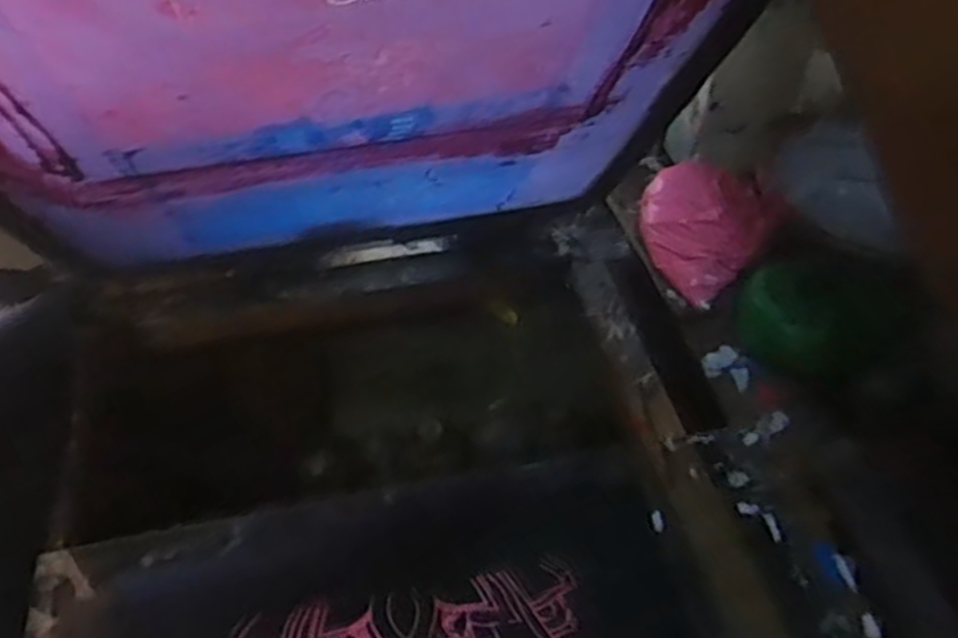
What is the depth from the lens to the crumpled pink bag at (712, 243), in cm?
80.2
